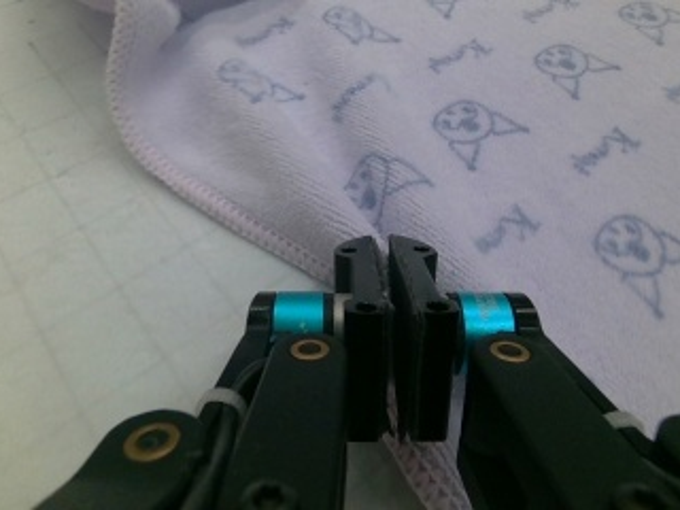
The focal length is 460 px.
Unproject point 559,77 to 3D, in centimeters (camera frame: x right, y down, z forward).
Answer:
(8.4, -6.8, 17.6)

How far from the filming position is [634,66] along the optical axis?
0.601 ft

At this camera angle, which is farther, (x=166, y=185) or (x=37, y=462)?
(x=166, y=185)

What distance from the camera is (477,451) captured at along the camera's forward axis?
0.073 metres

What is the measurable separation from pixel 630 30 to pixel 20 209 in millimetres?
236

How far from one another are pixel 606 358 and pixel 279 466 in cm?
8.1

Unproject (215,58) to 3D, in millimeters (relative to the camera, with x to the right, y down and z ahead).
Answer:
(-44, -70, 164)

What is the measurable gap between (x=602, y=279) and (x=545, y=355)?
60mm

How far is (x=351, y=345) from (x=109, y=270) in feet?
0.244

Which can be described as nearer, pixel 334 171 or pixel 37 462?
pixel 37 462

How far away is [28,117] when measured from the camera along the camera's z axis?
0.150 metres

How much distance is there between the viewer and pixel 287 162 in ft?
0.425

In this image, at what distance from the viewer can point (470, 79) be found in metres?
0.172

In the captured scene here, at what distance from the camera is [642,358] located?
0.328ft

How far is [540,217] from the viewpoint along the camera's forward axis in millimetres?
136

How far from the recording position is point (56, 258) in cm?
12.1
